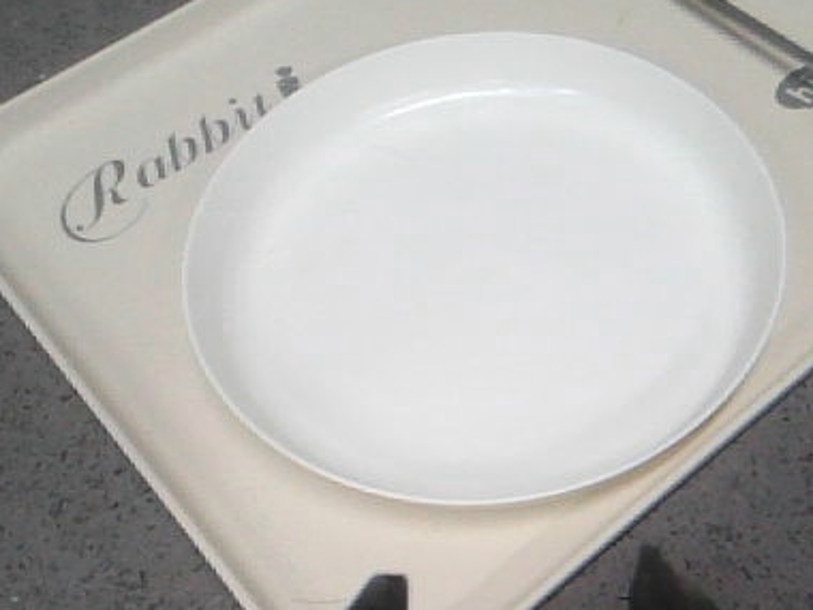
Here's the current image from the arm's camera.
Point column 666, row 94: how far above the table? 1.9 cm.
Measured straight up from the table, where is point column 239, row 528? 0.0 cm.
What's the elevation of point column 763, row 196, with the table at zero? 1.9 cm.
